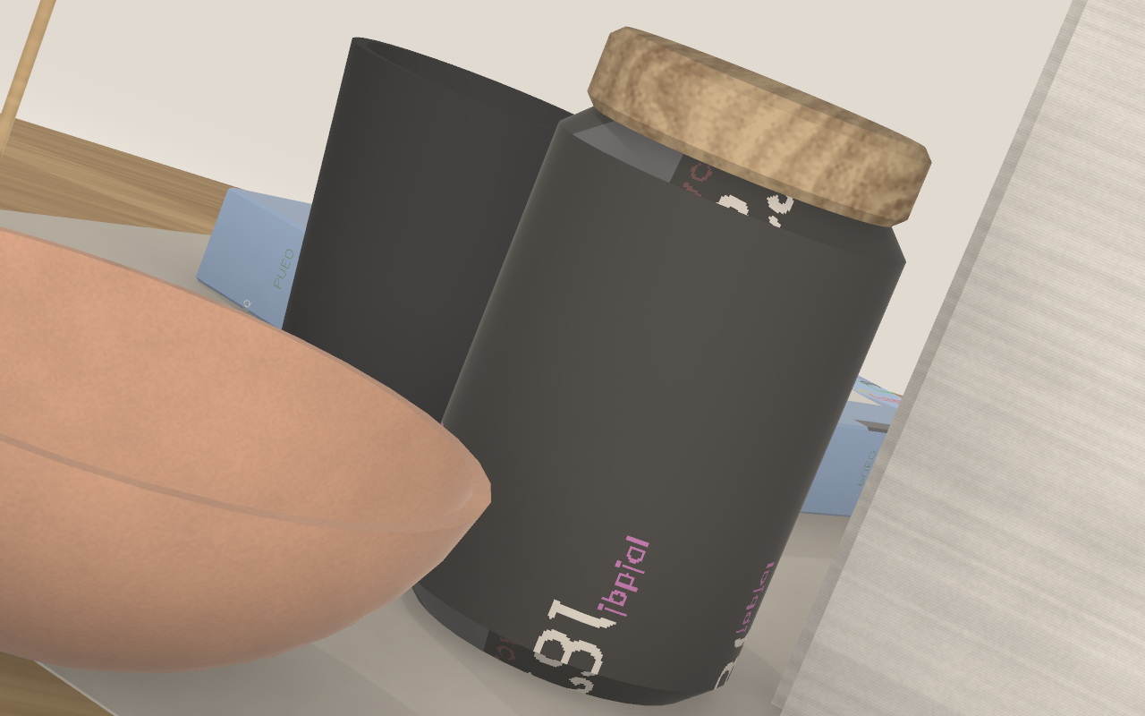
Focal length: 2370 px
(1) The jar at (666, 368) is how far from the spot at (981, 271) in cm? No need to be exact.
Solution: 7 cm
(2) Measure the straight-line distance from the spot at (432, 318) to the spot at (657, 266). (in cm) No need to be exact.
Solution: 11 cm
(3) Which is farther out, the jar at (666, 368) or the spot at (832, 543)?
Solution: the spot at (832, 543)
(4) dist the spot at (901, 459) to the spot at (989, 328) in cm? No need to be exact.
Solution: 3 cm
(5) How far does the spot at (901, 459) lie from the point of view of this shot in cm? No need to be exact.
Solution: 44 cm
